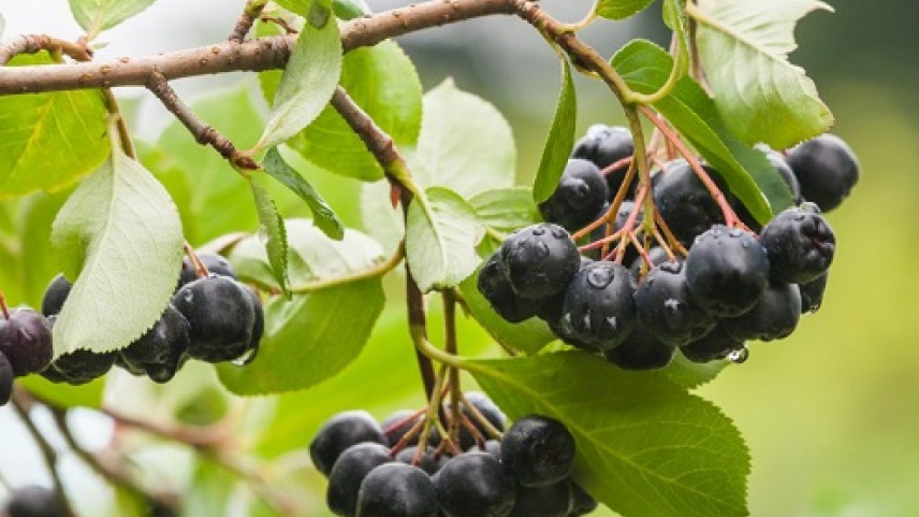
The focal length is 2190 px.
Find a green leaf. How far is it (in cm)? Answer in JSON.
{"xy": [637, 443], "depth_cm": 26.0}
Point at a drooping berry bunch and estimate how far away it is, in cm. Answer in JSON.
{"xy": [671, 254], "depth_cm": 25.4}
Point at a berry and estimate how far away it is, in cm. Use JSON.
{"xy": [726, 271], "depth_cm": 24.0}
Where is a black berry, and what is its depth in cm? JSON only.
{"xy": [396, 503], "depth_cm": 26.2}
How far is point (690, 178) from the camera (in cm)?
26.0
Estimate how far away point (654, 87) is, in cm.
25.5
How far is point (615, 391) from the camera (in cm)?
26.2
